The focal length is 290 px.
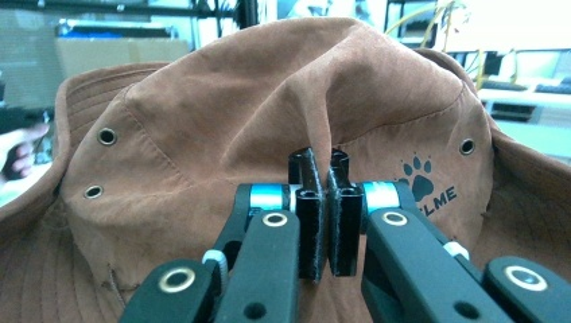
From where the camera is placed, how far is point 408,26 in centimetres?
295.3

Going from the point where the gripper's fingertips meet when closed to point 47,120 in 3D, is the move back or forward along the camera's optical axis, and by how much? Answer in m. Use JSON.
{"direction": "forward", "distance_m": 0.323}

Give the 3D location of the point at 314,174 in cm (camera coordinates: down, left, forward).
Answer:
(0.4, -0.9, 9.5)

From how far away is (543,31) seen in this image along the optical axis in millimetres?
1327

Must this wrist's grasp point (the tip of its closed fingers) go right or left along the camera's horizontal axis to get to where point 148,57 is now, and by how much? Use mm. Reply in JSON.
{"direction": "left", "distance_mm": 867}

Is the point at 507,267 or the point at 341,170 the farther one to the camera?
the point at 341,170

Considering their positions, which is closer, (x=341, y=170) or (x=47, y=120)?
(x=341, y=170)

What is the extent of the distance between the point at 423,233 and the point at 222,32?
4.857 ft

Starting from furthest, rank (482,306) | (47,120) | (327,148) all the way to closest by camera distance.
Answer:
(47,120) > (327,148) > (482,306)

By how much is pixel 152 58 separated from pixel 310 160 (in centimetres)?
204.1

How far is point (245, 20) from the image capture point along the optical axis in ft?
4.724

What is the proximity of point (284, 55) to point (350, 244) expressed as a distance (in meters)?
0.126

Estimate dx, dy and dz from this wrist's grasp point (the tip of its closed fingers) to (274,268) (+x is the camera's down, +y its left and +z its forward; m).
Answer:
(0.014, 0.011, -0.056)

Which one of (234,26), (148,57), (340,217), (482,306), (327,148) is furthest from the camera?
(148,57)

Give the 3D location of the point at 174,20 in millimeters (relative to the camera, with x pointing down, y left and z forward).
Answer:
(-970, 767, 2013)

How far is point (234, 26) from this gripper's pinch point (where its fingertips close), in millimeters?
1521

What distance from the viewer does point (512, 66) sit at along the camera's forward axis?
5.100 feet

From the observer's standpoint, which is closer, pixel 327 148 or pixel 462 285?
pixel 462 285

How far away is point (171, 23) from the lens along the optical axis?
2.031 metres

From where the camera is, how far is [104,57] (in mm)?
1689

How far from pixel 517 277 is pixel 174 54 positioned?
84.66 inches

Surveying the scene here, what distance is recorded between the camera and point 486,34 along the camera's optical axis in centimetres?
144.2

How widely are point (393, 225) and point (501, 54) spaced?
180.4 centimetres

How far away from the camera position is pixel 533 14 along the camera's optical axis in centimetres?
133.1

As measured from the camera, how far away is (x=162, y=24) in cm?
207.7

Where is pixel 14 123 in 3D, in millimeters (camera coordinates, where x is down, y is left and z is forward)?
(-53, 383, 410)
